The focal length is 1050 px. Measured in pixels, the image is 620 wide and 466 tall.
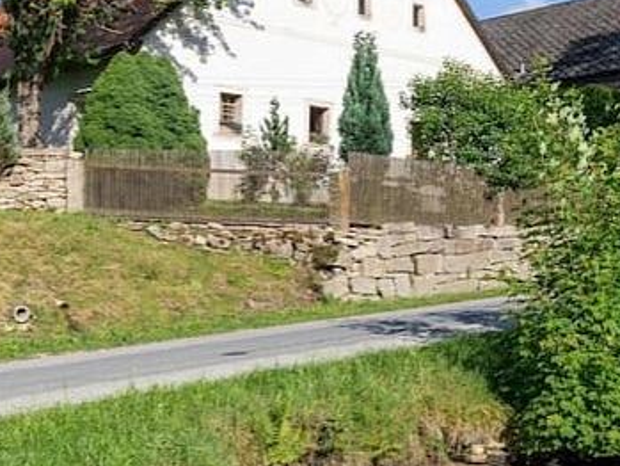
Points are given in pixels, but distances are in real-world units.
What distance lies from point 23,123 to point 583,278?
17596mm

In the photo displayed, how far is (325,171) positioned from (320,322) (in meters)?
5.19

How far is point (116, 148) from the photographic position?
21462mm

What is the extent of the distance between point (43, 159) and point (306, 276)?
5966mm

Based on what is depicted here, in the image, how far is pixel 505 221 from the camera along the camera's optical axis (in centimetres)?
2090

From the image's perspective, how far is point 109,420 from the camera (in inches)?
302

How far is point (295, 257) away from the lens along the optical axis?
62.8ft

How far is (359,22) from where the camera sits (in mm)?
29026

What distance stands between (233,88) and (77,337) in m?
14.0

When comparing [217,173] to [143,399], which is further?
[217,173]

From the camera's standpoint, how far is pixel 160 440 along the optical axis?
24.1ft

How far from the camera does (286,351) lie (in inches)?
470

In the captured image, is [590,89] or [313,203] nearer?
[313,203]

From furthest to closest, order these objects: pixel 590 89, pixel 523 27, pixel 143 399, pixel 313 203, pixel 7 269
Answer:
pixel 523 27 > pixel 590 89 > pixel 313 203 > pixel 7 269 > pixel 143 399

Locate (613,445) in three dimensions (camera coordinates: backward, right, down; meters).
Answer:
(-9.33, 2.59, 1.82)

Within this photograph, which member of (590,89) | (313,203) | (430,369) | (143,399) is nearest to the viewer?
(143,399)

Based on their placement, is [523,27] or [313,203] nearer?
[313,203]

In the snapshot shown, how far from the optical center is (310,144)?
27354 millimetres

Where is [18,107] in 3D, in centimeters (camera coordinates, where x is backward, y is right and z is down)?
(-2502, -712, -306)

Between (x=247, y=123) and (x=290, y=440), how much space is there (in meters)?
18.8

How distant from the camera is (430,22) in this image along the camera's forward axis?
30.8 meters

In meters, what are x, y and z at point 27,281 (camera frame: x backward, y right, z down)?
(-15.55, -4.27, 0.74)

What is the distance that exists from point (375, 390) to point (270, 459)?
1.47 metres
